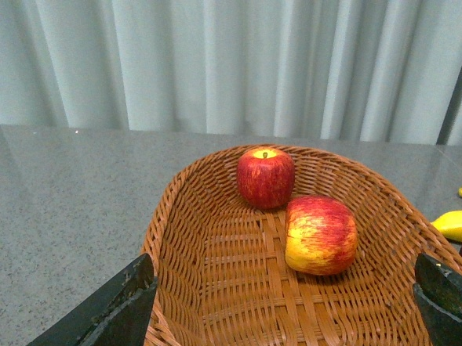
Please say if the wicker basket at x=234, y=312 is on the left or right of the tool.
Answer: Left.
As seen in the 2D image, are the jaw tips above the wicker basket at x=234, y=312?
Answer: Yes.
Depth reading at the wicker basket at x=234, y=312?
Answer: 9.8 inches.
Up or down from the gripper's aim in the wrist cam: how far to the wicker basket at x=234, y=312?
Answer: 5.5 inches down.
